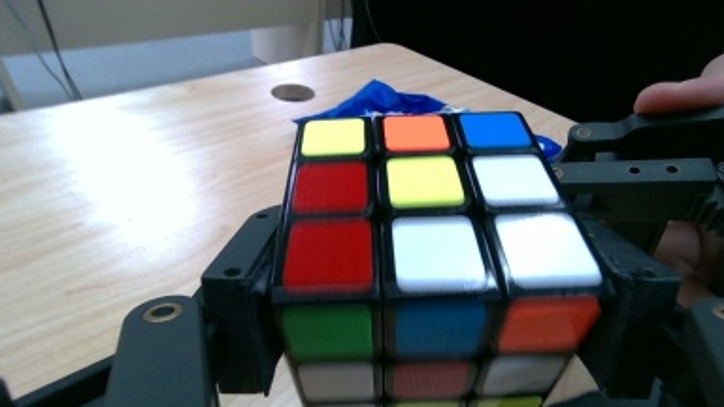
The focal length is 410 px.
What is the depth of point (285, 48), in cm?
201.4
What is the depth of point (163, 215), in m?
0.288
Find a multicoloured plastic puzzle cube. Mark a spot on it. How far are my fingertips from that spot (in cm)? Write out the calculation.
Where the fingertips would meet: at (411, 233), depth ≈ 11.2 cm
Multicoloured plastic puzzle cube: at (438, 277), depth ≈ 6.4 cm
Forward = object depth − fingertip depth = 6.4 − 11.2 = -4.8 cm
Right of the fingertips ≈ 0.0 cm
Down from the fingertips ≈ 0.6 cm
Distance = √(forward² + right² + down²) = √((-4.8)² + 0.0² + 0.6²) = 4.8 cm
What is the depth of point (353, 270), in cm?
6.7
